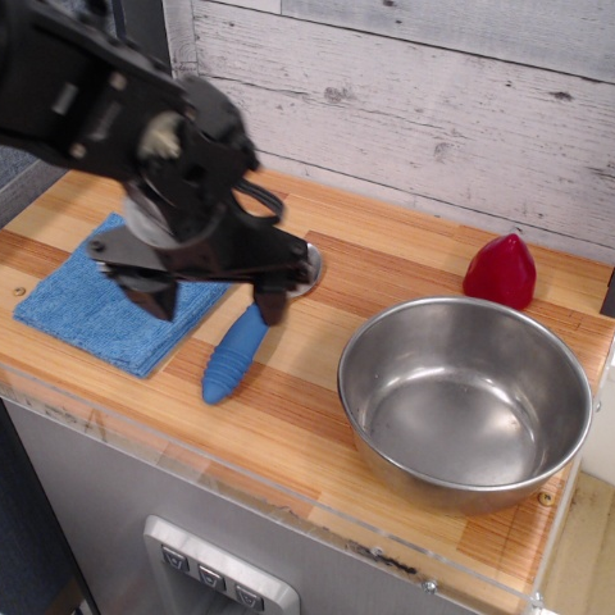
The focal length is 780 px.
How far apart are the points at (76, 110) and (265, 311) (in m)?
0.183
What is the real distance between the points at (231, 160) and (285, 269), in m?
0.089
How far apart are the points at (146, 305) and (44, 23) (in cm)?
20.8
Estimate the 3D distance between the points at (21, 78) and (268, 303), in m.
0.209
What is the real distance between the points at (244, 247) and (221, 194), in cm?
6.4
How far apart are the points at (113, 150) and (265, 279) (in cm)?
14.2
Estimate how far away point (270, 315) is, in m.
0.387
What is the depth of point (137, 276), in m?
0.363
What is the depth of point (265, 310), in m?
0.378
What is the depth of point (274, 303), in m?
0.366
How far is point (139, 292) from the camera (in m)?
0.366
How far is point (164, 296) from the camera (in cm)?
39.5
